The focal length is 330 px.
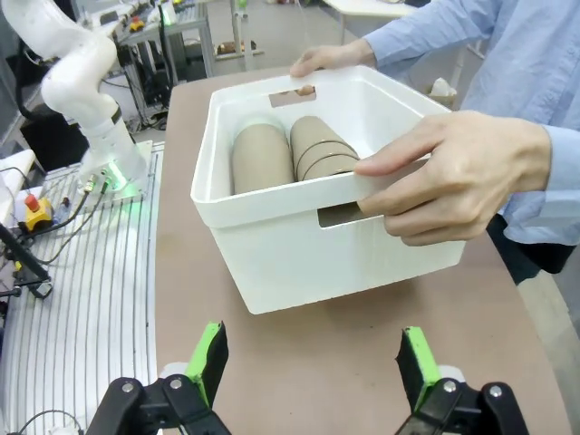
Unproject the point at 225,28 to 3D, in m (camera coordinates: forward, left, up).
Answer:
(3.502, 0.788, 2.518)

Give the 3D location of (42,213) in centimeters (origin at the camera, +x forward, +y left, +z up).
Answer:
(73.6, 69.8, 4.3)

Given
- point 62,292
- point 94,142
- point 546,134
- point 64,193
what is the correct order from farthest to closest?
point 64,193 → point 94,142 → point 62,292 → point 546,134

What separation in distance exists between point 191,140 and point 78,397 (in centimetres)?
64.0

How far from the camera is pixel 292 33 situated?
11.728 feet

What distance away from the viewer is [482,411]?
0.071m

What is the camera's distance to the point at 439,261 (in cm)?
31.8

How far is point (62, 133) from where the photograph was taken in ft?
6.075

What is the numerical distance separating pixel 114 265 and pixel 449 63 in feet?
12.116

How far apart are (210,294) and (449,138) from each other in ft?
1.370

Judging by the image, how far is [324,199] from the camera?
0.778 ft

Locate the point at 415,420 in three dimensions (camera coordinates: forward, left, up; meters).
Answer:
(0.076, -0.036, -0.055)

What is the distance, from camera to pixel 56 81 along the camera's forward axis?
19.94 inches

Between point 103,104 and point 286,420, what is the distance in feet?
2.530

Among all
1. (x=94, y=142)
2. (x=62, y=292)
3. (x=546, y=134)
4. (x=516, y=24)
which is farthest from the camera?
(x=94, y=142)

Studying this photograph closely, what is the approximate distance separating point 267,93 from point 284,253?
333 millimetres

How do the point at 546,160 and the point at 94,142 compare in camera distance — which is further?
the point at 94,142

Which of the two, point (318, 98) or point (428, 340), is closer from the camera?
point (428, 340)

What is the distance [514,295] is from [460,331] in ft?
0.442

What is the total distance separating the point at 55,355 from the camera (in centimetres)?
55.8

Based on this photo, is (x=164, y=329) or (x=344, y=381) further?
(x=164, y=329)

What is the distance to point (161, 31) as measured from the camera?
1.834m

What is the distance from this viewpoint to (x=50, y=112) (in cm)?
174.7
